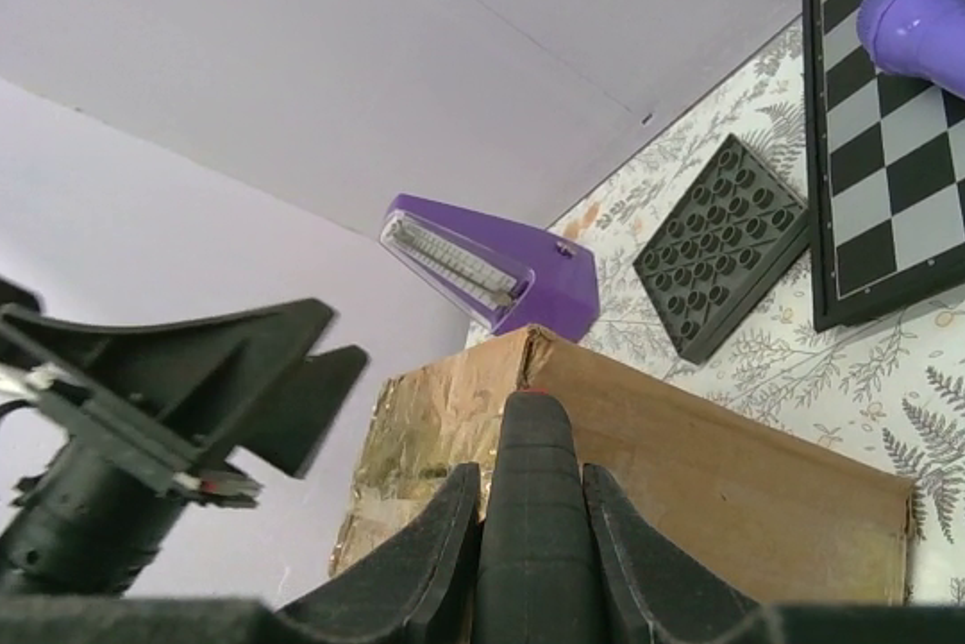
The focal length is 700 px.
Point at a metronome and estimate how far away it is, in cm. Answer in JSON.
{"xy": [515, 276], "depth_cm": 64.8}
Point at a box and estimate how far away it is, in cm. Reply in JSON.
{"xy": [788, 519], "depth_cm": 28.6}
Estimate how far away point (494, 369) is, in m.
0.254
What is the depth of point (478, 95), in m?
0.711
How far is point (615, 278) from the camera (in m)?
0.656
